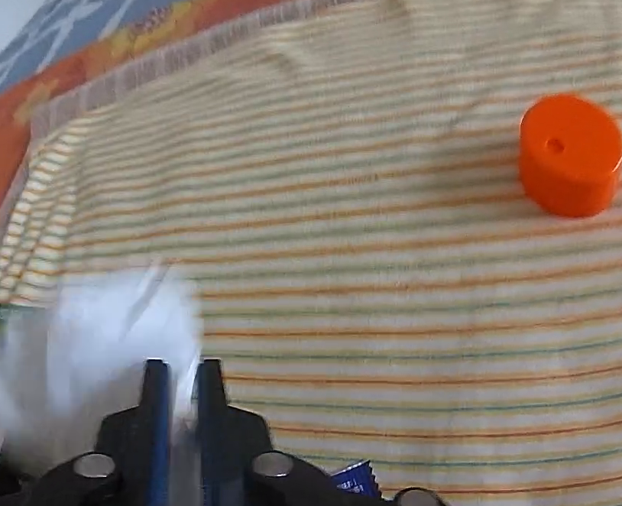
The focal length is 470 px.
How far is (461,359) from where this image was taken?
0.156 metres

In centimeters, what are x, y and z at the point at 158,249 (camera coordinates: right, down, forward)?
(-7.6, -0.2, 22.8)

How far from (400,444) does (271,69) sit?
221mm

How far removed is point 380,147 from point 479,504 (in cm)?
15.4

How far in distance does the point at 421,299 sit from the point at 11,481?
16.1 cm

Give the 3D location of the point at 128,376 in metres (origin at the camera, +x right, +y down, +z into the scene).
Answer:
(-0.048, 0.034, 0.118)

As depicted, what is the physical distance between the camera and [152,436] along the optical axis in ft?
0.273

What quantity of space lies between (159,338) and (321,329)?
0.073 meters

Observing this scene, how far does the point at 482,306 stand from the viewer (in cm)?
16.3

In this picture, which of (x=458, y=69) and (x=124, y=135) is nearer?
(x=458, y=69)

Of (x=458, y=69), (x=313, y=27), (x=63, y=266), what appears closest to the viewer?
(x=458, y=69)

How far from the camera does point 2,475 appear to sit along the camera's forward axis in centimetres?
12.2

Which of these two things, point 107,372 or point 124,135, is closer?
point 107,372

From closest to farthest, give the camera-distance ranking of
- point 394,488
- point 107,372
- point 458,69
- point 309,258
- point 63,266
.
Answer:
point 107,372, point 394,488, point 309,258, point 458,69, point 63,266

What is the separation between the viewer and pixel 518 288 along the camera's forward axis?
0.531 feet

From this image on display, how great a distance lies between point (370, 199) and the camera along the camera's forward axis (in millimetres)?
202

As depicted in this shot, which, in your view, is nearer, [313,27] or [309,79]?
[309,79]

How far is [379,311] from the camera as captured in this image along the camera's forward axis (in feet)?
0.575

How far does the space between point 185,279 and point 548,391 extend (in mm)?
162

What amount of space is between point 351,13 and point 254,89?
0.280ft

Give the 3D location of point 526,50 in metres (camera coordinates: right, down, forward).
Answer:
(0.121, -0.102, 0.216)

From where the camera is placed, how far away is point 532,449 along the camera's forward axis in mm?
133

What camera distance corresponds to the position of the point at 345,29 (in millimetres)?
271
